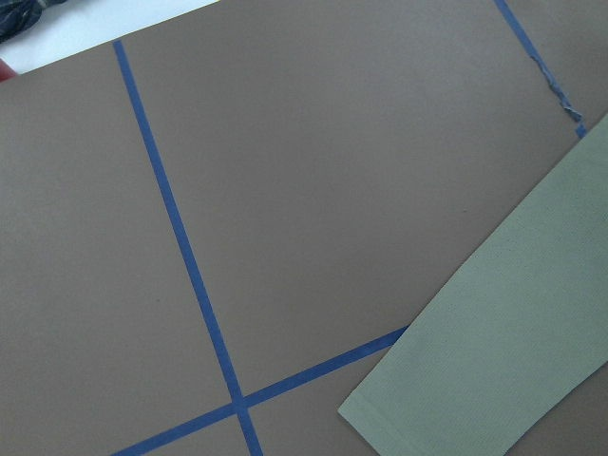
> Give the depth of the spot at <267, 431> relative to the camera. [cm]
37.3 centimeters
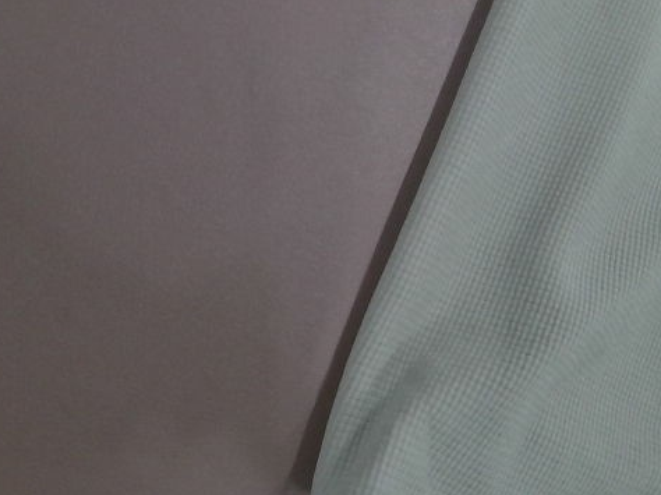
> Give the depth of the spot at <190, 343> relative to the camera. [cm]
17.7 centimeters
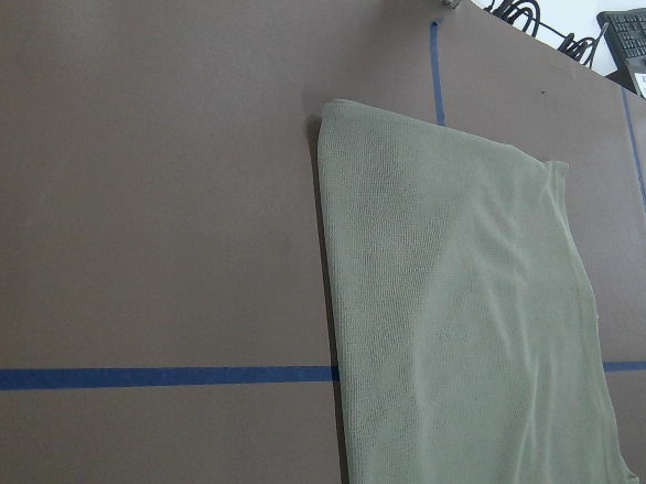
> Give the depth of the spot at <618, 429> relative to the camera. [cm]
53.2 centimeters
